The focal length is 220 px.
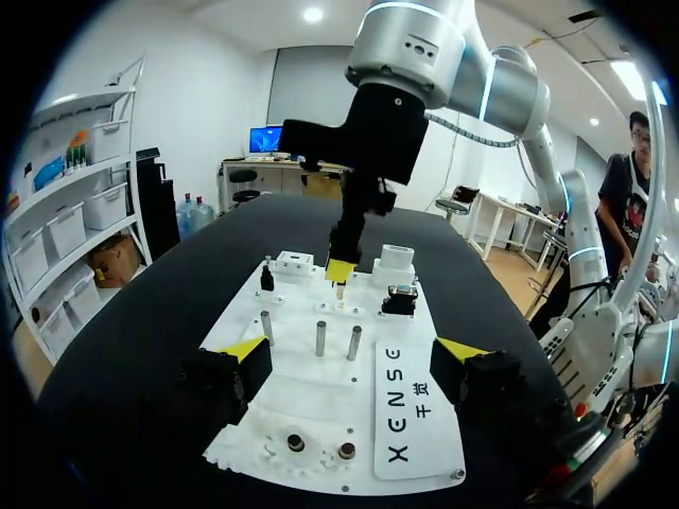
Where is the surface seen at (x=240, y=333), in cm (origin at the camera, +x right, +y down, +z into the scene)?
(-11.6, 7.9, 20.7)

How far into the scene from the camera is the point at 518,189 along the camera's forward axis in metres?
2.341

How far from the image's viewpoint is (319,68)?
2.376 m

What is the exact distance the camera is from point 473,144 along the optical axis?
7.932ft

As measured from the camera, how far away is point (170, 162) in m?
1.425

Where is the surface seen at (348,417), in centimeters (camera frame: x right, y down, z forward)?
(-0.1, 12.5, 14.5)

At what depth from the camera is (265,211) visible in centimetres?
59.8

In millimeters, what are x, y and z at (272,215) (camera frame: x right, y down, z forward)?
(-210, -117, 571)

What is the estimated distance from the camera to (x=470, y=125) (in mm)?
2262

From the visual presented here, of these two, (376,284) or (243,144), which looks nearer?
(376,284)

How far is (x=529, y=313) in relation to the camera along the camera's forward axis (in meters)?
1.287

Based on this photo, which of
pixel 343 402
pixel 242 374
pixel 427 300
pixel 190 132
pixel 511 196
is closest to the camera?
pixel 242 374

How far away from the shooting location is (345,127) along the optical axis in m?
0.148

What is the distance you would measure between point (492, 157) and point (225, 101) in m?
3.438

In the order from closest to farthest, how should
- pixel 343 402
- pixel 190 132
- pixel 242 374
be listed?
pixel 242 374, pixel 343 402, pixel 190 132

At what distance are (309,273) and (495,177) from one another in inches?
121.97

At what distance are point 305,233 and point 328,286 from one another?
212mm

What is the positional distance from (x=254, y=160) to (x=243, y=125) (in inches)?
25.35

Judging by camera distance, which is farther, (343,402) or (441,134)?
(441,134)

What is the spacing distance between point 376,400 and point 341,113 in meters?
3.314

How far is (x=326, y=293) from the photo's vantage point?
29.1 cm

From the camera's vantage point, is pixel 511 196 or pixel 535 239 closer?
pixel 511 196

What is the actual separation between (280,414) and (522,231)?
3.825 meters
